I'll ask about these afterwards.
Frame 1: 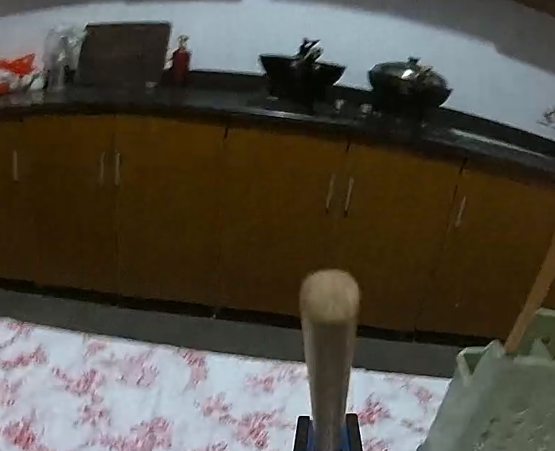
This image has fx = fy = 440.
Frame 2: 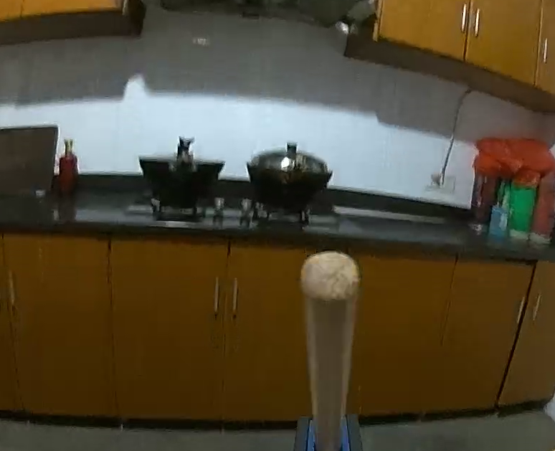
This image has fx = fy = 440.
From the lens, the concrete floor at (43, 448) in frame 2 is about 1.25 meters away.
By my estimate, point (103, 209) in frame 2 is 1.48 meters from the camera.
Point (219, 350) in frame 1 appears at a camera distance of 1.44 meters.
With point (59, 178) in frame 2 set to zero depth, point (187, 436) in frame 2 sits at -0.28 meters.
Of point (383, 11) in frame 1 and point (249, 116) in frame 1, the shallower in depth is point (249, 116) in frame 1.
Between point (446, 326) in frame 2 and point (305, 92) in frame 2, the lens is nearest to point (446, 326) in frame 2.
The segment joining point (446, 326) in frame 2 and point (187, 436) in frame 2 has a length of 1.05 meters.
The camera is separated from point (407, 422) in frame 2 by 1.62 meters.
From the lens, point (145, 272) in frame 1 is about 1.55 meters away.
